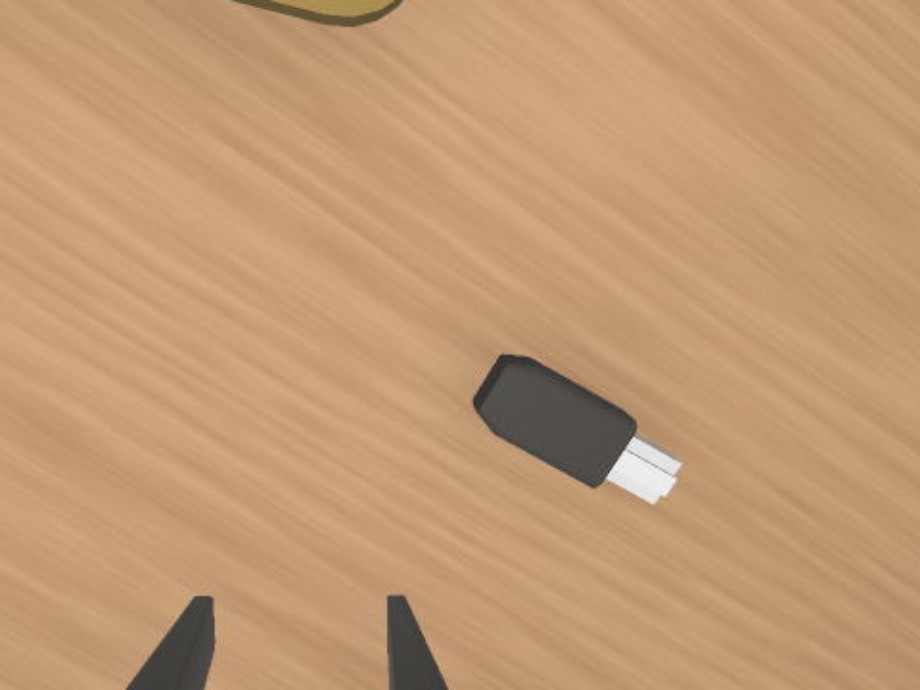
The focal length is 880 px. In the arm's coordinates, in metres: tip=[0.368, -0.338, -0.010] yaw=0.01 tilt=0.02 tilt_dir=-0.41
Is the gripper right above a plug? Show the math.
Plug: pixel (572, 428)
Going straight down, the gripper lands at: (317, 415)
Offset right in the picture: about 0.057 m
Offset up in the picture: about 0.000 m
Picture right, in the arm's axes = (cos(yaw), sin(yaw)) = (cos(0.01), sin(0.01)) = (1.000, 0.010)
Picture up, in the arm's axes = (-sin(yaw), cos(yaw)) = (-0.010, 1.000)
Move = offset right * picture right + offset up * picture up = 0.057 * (1.000, 0.010) + 0.000 * (-0.010, 1.000) = (0.057, 0.001) m
Goal = tip + move = (0.368, -0.338) + (0.057, 0.001) = (0.425, -0.337) m
Distance to move = sqrt(0.057^2 + 0.001^2) = 0.057 m
Lined up (within 0.02 m)? 0.057 >= 0.02, so no
